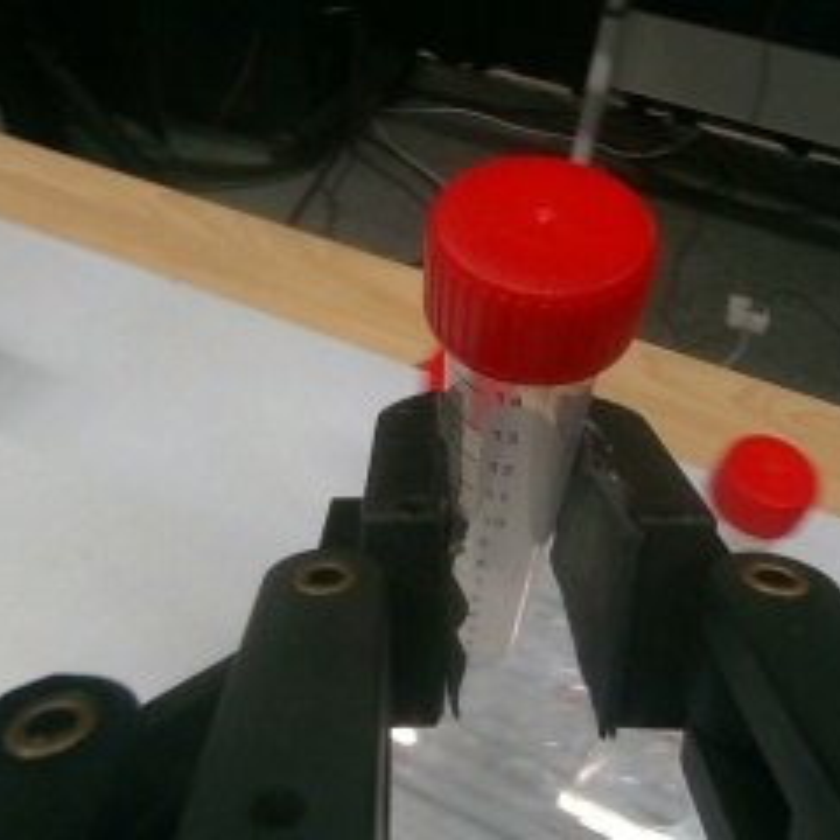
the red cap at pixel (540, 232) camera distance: 5.5cm
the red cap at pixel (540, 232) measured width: 1.6cm
